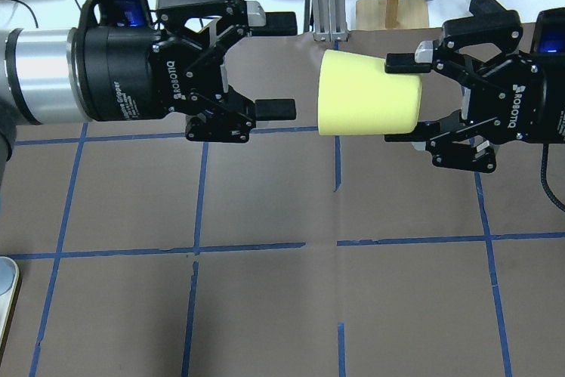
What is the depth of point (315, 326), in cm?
82.9
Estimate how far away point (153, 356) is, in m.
0.82
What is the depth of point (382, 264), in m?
0.87
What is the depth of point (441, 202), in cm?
90.7
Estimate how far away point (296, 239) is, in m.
0.90
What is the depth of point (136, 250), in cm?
90.1
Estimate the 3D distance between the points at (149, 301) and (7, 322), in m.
0.23
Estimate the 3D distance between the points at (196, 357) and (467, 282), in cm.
44.3
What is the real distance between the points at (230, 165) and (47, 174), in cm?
34.7
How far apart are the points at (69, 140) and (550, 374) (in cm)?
93.4
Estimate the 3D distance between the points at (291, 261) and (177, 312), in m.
0.20
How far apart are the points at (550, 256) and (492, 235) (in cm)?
9.7
